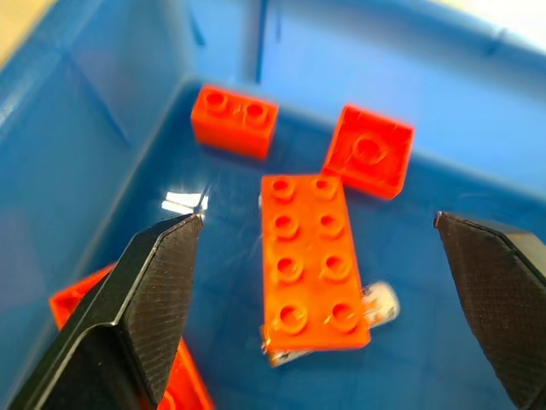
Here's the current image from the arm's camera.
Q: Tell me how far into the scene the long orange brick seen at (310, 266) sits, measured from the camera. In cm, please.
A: 11.9
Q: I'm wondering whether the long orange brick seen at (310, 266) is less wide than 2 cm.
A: No.
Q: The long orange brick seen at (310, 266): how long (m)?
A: 0.064
